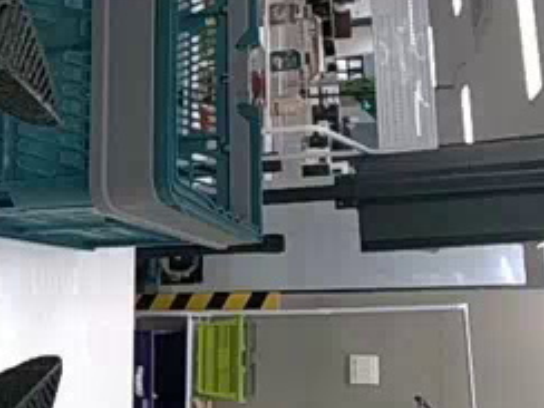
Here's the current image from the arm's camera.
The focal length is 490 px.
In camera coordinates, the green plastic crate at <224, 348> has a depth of 1980 millimeters.
